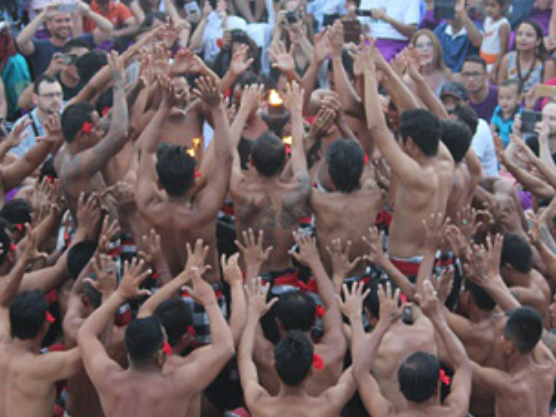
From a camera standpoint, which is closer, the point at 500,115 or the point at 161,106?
the point at 161,106

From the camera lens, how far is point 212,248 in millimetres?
8171

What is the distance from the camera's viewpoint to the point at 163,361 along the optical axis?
699 centimetres

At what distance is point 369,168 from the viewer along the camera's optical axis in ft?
27.2

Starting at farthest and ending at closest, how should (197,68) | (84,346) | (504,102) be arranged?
(504,102) → (197,68) → (84,346)

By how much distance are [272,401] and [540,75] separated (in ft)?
21.9

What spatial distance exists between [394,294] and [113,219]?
176 cm

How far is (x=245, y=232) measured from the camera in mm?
7855

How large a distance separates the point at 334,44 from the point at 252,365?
2.34 metres

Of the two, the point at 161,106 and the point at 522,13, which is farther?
the point at 522,13

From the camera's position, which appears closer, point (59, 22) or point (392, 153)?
point (392, 153)

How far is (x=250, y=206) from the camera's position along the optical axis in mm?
7976

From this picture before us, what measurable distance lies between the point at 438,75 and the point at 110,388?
6244 millimetres

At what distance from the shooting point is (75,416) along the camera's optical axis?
768 cm

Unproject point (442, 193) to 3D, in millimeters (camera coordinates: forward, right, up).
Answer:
(8085, 901, 80)

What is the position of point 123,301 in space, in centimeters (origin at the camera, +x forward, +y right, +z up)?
(722, -76, -46)

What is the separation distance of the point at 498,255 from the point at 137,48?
108 inches

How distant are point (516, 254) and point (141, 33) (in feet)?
18.9

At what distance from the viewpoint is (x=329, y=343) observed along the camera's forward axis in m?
7.43

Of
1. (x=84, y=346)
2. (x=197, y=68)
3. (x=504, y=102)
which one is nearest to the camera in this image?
(x=84, y=346)

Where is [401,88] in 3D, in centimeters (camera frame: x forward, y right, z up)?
(859, 72, 70)

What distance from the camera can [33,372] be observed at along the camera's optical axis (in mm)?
7266

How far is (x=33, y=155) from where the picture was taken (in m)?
8.71
